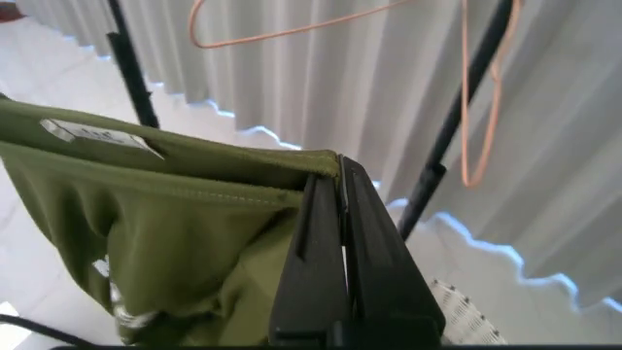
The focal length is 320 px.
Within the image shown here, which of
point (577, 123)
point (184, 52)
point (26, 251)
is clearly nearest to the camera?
point (577, 123)

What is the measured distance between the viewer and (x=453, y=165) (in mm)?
1092

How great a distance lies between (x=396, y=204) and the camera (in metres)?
1.36

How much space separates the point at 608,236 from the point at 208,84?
1.80m

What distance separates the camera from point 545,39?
0.79m

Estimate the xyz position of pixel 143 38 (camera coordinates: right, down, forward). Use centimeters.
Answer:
(-88.6, -73.0, 167.9)

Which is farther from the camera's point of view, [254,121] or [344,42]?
[254,121]

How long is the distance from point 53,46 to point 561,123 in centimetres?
283.1

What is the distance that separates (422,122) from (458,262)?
0.56 metres

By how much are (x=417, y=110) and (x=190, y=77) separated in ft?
4.01

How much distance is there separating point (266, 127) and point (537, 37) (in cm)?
118.1

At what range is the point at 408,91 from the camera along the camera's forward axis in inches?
42.69

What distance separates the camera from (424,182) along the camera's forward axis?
0.49 meters

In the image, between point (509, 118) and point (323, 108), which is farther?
point (323, 108)

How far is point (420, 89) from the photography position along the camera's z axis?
40.79 inches

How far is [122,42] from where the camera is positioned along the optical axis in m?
0.71

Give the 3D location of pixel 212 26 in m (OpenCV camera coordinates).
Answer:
(-0.422, -0.649, 1.378)

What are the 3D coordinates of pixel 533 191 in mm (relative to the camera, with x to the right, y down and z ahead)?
(744, 56, 1032)

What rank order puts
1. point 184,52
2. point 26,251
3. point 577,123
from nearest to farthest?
1. point 577,123
2. point 26,251
3. point 184,52

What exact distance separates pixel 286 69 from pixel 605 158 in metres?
1.10

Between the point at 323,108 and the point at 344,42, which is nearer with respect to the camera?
the point at 344,42

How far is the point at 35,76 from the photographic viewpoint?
72.42 inches

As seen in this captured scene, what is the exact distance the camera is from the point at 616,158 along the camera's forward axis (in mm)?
858
